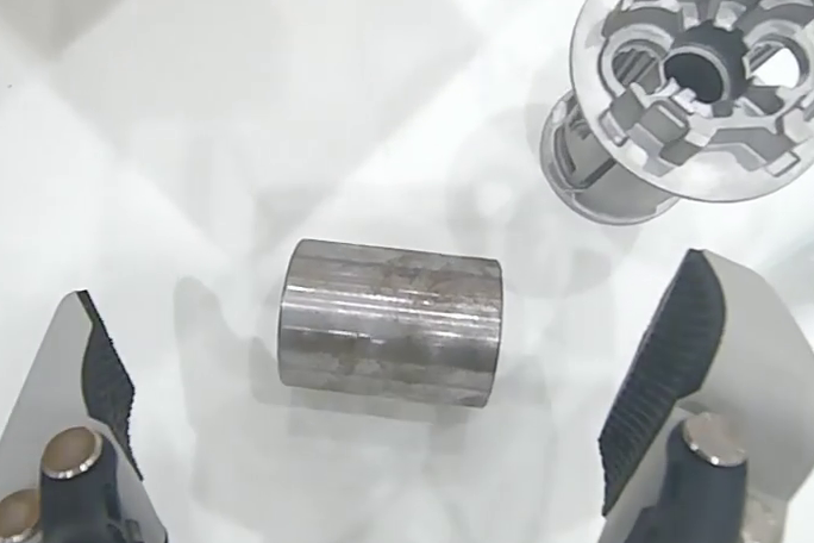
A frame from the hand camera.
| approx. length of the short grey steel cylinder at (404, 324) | 50 millimeters. |
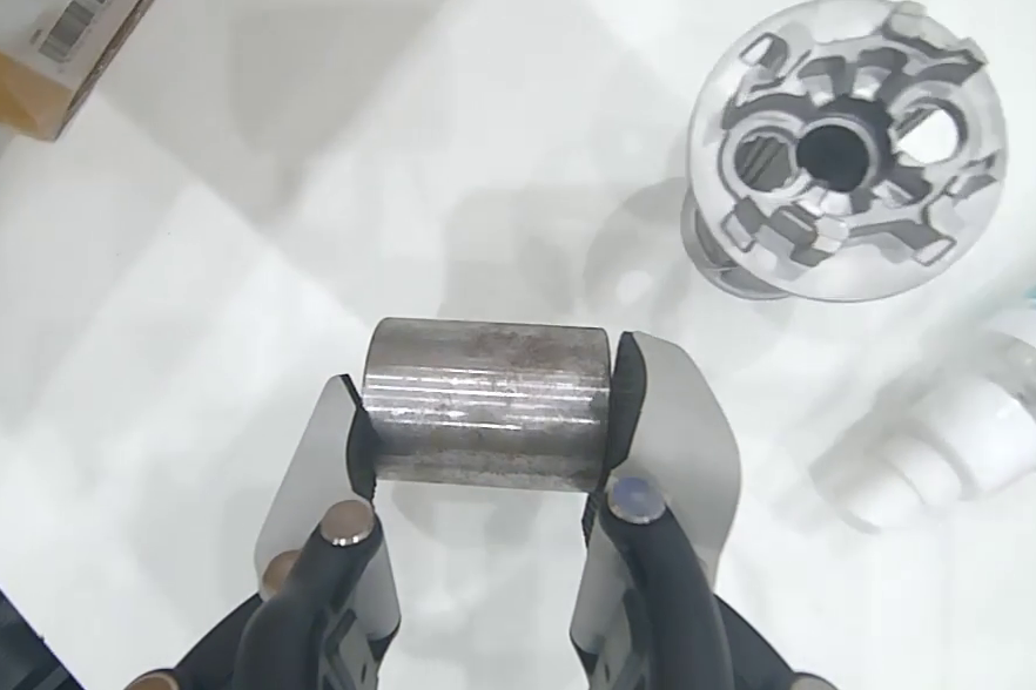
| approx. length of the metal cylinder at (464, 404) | 48 millimeters. |
